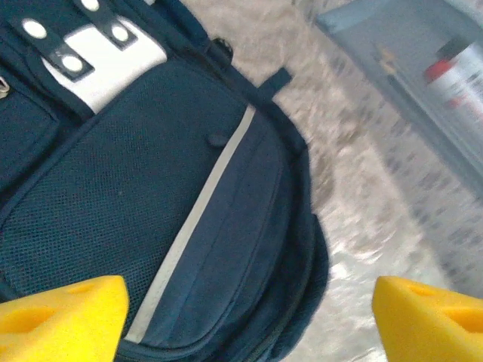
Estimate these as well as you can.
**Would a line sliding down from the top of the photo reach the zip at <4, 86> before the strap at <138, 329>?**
yes

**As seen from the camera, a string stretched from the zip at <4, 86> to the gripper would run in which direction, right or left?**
right

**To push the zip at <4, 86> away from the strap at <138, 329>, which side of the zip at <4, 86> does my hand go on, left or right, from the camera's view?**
right

